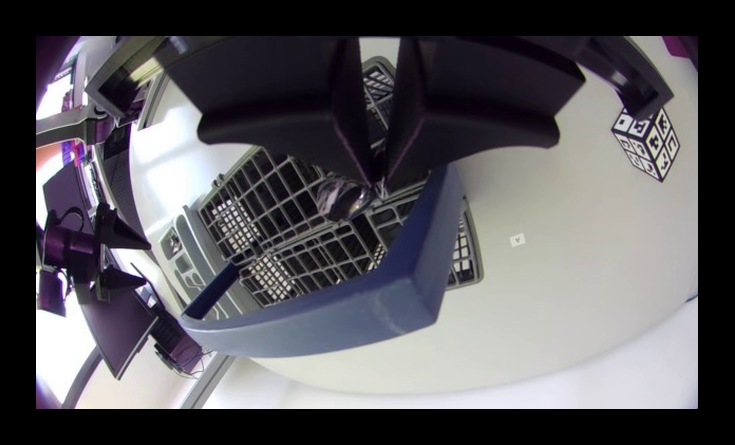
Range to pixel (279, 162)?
Estimated at 14.7 centimetres.

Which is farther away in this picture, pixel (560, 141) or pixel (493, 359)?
Looks like pixel (493, 359).

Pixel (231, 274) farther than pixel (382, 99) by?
Estimated 9.7 centimetres.

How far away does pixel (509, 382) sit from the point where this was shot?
About 36.7 centimetres from the camera.

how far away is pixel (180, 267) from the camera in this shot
I'd say 47.3 centimetres.

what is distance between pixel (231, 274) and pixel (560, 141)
About 35.5 centimetres.

